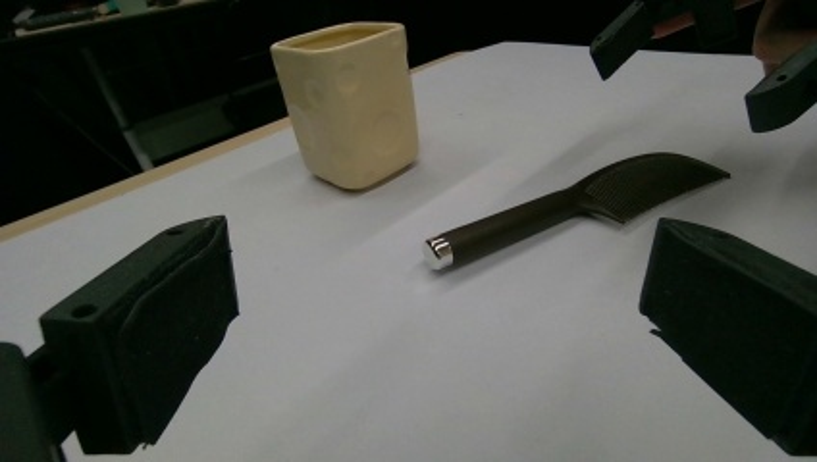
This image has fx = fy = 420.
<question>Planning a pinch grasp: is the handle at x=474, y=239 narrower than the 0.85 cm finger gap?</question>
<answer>No.</answer>
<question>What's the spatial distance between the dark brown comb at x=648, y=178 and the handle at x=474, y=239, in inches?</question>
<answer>5.5 in.</answer>
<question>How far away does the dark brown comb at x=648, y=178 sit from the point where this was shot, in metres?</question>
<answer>0.283 m.</answer>
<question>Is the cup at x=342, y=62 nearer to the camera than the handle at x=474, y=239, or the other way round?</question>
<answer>The handle.</answer>
